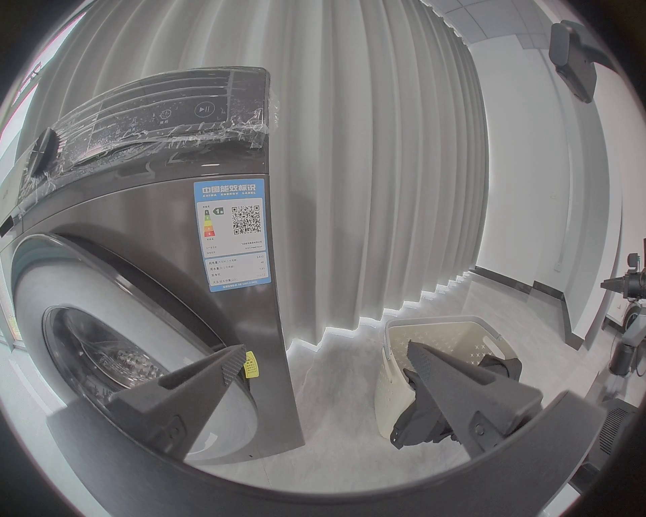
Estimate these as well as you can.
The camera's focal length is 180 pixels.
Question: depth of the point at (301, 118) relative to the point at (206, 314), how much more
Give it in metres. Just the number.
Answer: 0.357

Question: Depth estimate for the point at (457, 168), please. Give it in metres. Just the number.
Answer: 1.019

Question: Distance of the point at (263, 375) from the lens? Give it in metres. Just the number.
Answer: 0.221

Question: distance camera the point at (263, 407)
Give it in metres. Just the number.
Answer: 0.243

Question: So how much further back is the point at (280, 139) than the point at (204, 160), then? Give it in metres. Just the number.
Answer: 0.419

